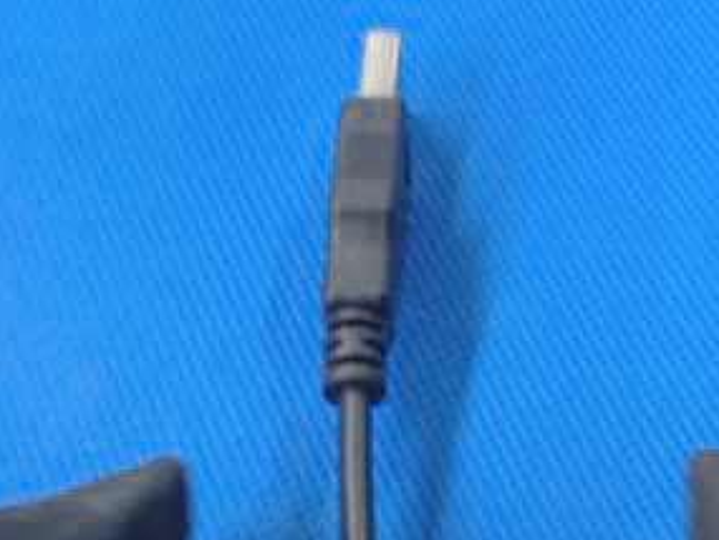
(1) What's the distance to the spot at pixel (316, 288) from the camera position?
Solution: 19.0 centimetres
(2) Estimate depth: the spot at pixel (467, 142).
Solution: 19.9 centimetres
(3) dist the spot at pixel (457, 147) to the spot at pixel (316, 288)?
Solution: 2.5 centimetres
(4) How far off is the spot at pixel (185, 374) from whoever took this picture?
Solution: 18.4 centimetres
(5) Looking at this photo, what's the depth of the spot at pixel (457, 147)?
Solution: 19.9 centimetres
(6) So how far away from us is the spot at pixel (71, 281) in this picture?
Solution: 19.1 centimetres
